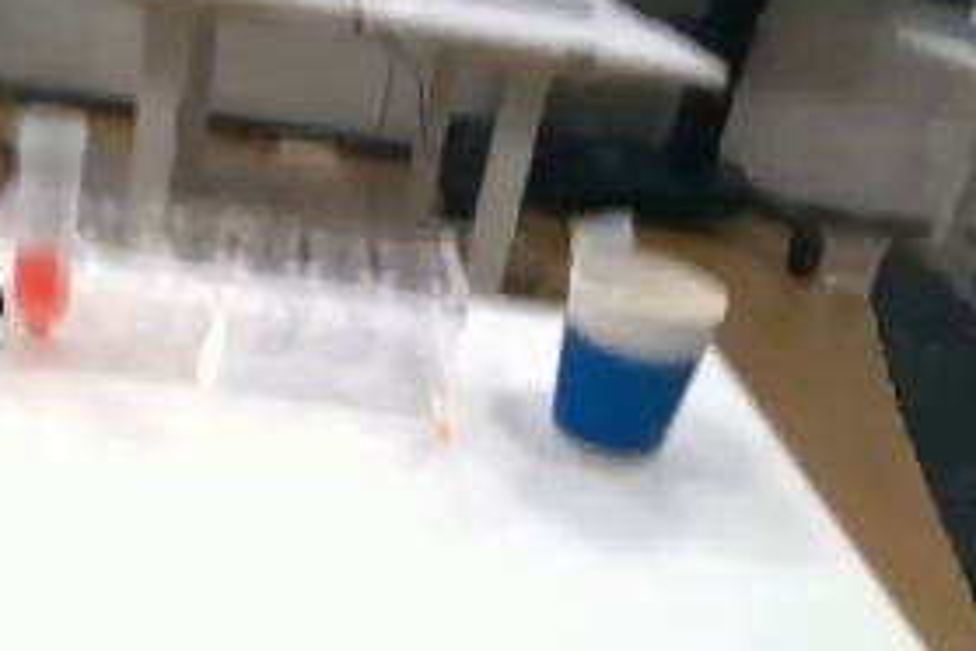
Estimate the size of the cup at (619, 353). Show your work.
Real size: about 10.7 cm
Opposite edges: (578, 440), (666, 257)
Apparent size = sqrt((666 - 578)^2 + (440 - 257)^2) = 203 px
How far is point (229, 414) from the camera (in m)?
0.566
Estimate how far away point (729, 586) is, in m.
0.502
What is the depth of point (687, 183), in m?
3.330
